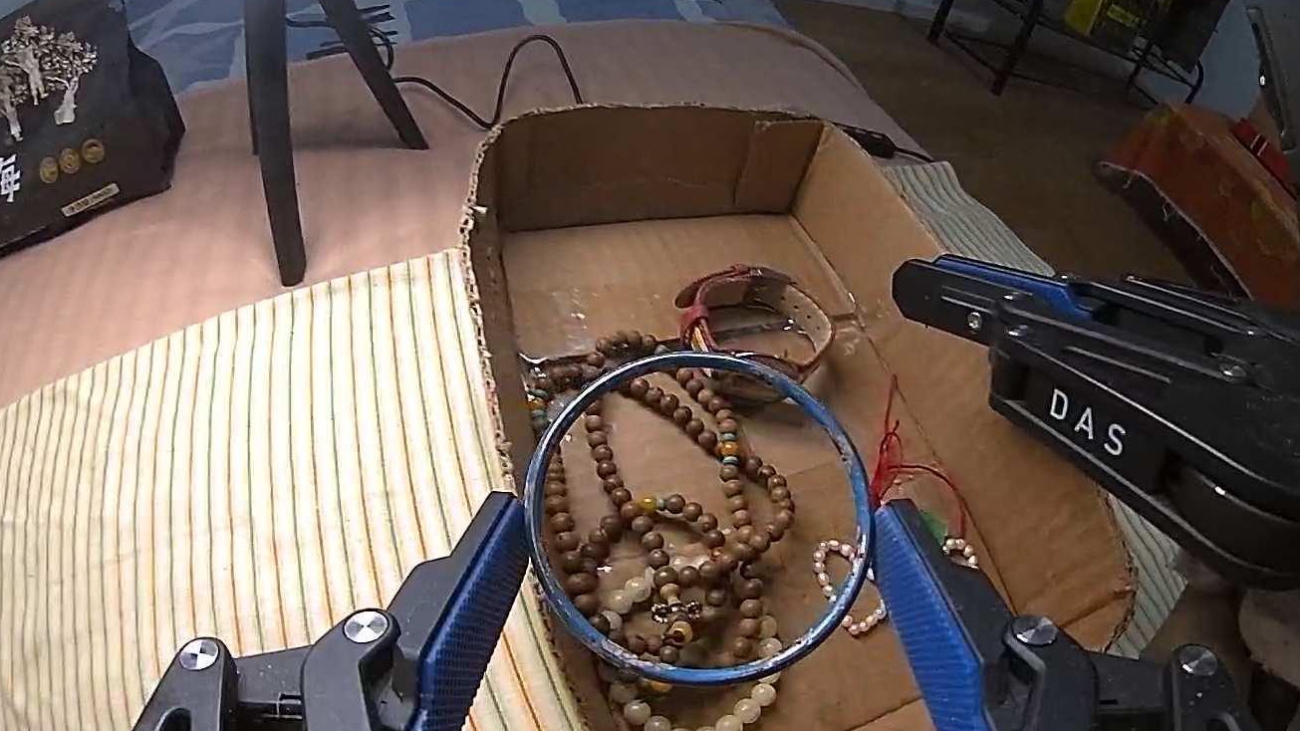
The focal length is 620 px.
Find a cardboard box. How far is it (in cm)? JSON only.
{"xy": [595, 211], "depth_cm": 28.6}
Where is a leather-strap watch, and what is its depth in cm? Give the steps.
Pixel: (739, 288)
Edge pixels: (681, 292), (832, 340)
Size in pixels = √((832 − 681)² + (340 − 292)²) = 158 px
Physical size ≈ 6.6 cm
Distance = focal length × physical size ÷ size in pixels = 620 × 6.6 ÷ 158 = 25.9 cm
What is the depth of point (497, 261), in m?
0.25
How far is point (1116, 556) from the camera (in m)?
0.16
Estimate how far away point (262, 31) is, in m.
0.19
